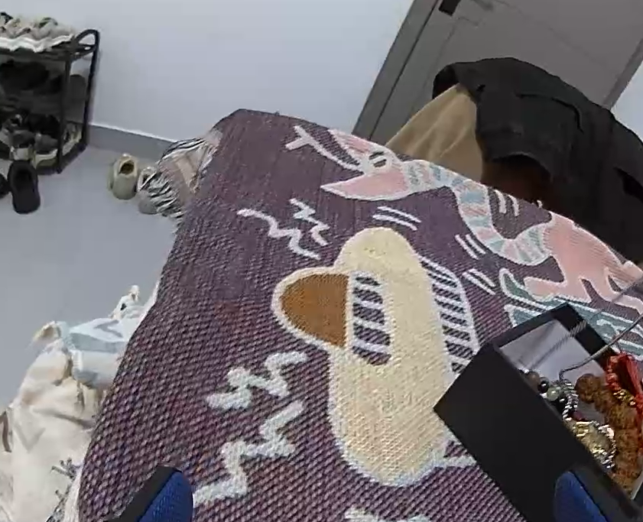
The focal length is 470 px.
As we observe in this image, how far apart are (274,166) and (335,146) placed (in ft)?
0.270

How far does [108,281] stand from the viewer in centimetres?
125.0

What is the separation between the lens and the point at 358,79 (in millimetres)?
1628

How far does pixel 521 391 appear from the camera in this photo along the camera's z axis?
0.665ft

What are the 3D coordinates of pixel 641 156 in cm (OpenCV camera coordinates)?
(58.7, -22.4, 72.5)

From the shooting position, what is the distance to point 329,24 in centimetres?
150.7

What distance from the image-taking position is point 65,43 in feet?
4.398

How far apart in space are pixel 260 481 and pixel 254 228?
0.595 feet

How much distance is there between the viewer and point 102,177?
1.616 meters

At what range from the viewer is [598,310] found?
1.406 feet

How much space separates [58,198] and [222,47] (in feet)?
2.510

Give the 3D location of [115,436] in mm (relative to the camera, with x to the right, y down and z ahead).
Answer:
(-82, 65, 162)

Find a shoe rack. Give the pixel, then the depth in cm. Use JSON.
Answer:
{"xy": [16, 90], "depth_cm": 136.6}

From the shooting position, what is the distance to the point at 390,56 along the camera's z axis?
5.125 ft

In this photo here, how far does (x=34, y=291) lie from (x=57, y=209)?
1.284 ft

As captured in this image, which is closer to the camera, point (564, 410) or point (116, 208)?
point (564, 410)

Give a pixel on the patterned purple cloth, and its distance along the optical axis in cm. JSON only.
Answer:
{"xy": [336, 296], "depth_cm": 29.7}

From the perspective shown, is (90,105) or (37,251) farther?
(90,105)

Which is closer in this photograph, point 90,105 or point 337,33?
point 337,33
